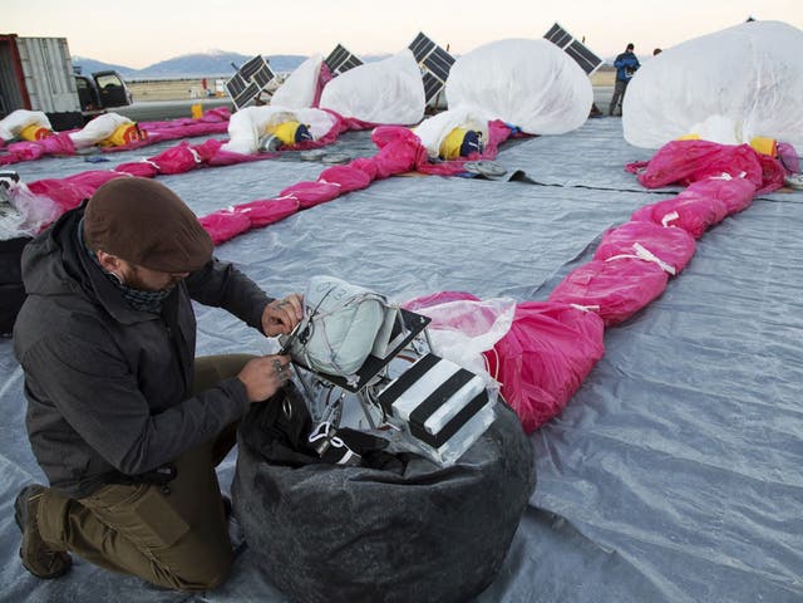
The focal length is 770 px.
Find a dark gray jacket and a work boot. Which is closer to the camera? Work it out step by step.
Dark gray jacket: at (117, 363), depth ~ 178.3 cm
Work boot: at (33, 539), depth ~ 210.8 cm
Compare the depths: 178.3 < 210.8
Closer to the camera: dark gray jacket
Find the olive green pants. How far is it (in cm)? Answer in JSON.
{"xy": [156, 513], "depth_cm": 197.3}
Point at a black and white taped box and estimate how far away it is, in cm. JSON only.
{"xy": [439, 402], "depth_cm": 186.3}
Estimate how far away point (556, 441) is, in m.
2.603
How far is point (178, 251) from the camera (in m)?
1.755
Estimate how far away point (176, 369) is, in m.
2.000
